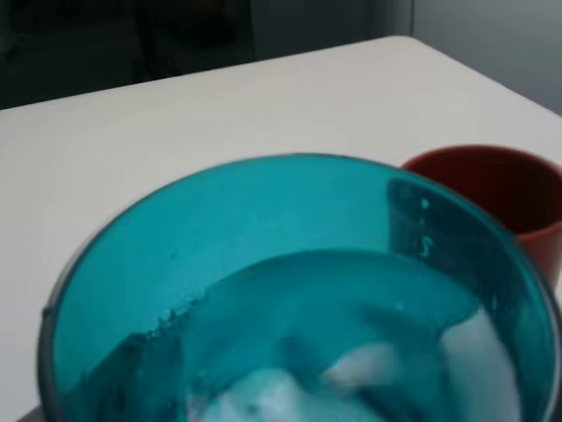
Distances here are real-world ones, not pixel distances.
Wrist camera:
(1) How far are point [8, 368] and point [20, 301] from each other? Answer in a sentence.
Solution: The 3D distance between point [8, 368] and point [20, 301] comes to 50 mm.
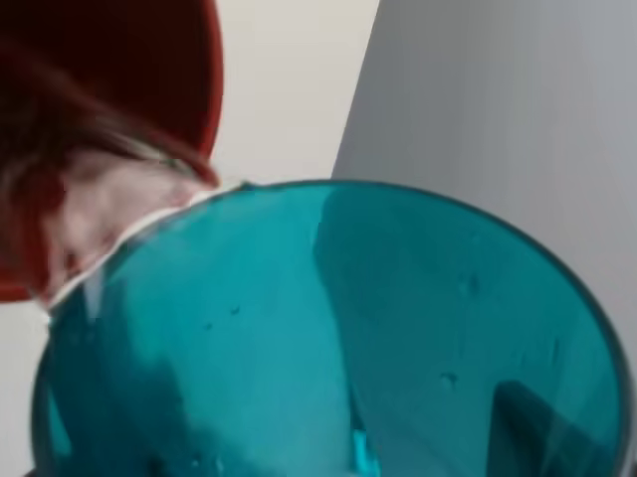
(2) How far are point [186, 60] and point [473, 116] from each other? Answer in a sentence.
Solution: The 3D distance between point [186, 60] and point [473, 116] comes to 297 mm.
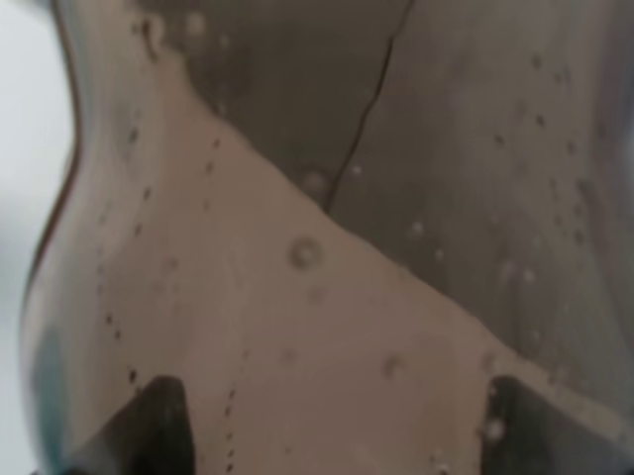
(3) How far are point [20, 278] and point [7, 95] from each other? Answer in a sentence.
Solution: The 3D distance between point [20, 278] and point [7, 95] comes to 123 mm.
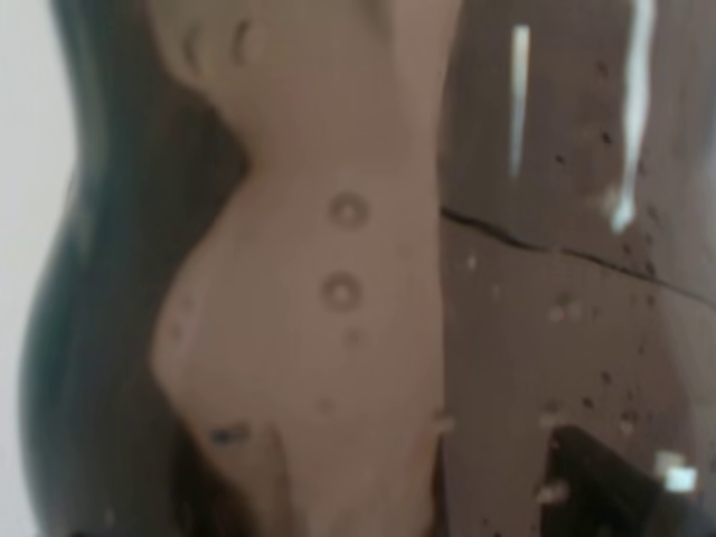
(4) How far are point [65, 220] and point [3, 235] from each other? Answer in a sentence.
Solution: The 3D distance between point [65, 220] and point [3, 235] comes to 17 mm.
